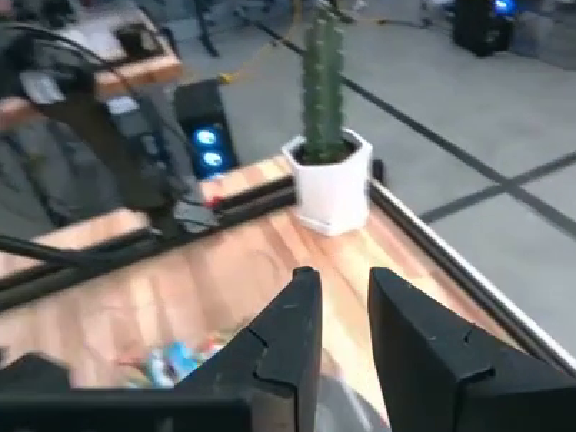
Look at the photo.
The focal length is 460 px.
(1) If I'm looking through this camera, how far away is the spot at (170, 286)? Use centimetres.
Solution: Close to 77.4cm.
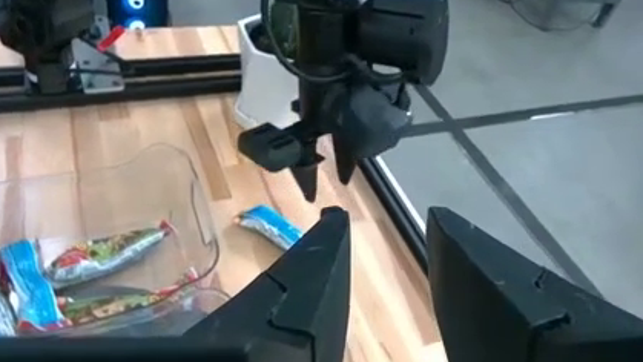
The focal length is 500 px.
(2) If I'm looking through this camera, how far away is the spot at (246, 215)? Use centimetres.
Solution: Close to 58.8cm.
